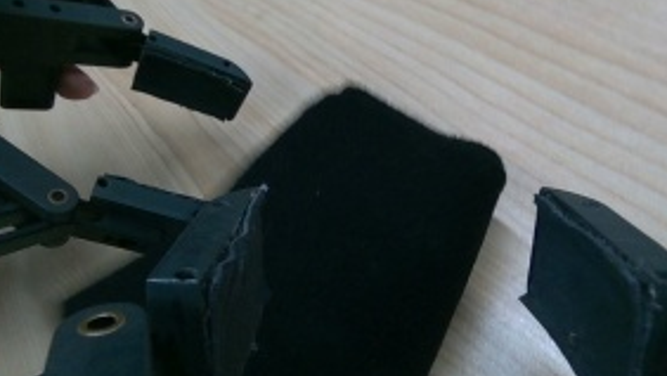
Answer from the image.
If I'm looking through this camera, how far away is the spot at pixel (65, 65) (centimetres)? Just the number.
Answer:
18.0
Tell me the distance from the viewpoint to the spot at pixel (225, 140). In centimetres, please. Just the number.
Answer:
22.6
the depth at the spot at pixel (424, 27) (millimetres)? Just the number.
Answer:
227
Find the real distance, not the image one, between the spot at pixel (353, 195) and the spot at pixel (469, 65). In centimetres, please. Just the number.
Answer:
7.5
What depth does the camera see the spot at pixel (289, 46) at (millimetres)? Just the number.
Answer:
252
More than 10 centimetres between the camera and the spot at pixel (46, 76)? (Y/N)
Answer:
Y.
